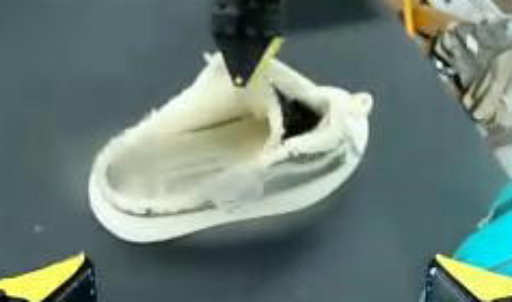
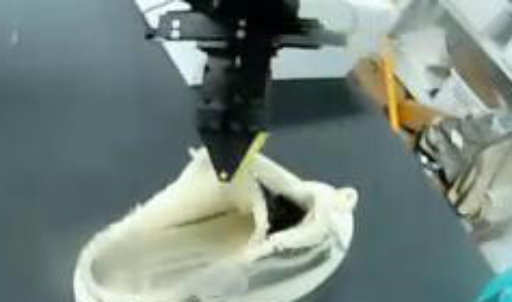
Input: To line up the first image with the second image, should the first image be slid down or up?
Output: Down.
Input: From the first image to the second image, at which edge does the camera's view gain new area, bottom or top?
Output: Top.
